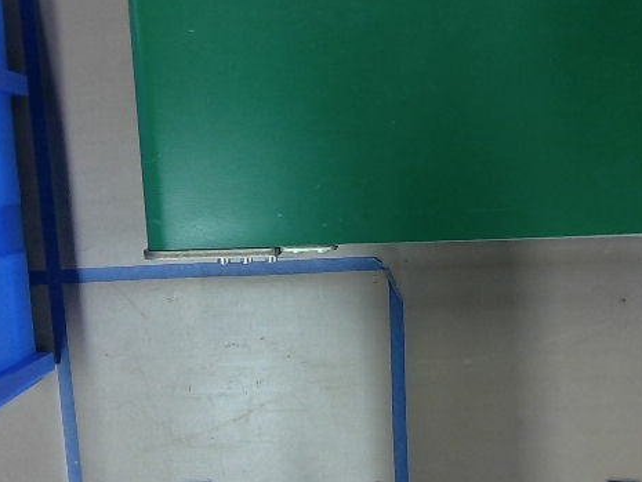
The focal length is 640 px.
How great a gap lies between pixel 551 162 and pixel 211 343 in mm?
261

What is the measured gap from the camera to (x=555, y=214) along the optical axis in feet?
1.205

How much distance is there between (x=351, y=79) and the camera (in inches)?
14.55

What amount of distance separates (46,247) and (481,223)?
0.300 m

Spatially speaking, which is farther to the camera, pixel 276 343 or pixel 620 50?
pixel 276 343

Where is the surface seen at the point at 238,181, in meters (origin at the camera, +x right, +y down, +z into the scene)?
(-0.048, -0.034, 0.379)

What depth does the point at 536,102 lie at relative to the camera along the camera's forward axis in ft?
1.191

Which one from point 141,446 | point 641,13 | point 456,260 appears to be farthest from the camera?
point 141,446

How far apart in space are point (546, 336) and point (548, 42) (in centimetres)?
20.1

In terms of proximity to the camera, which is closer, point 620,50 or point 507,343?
point 620,50

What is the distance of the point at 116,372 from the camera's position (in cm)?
46.8

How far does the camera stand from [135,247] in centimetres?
45.8

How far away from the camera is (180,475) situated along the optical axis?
18.61 inches

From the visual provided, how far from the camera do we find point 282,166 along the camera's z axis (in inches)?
14.83

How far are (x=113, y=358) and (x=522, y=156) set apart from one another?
313 mm

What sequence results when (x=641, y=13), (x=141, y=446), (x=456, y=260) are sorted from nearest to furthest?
1. (x=641, y=13)
2. (x=456, y=260)
3. (x=141, y=446)

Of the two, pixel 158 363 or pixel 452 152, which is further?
pixel 158 363

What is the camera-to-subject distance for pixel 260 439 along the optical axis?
46.6cm

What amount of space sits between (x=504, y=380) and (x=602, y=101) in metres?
0.203

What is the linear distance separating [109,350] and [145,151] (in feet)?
0.535

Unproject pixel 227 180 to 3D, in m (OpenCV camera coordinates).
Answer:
(-0.054, -0.035, 0.379)

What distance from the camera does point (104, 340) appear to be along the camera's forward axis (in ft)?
1.530

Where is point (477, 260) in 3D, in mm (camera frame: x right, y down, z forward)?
(109, 13, 442)
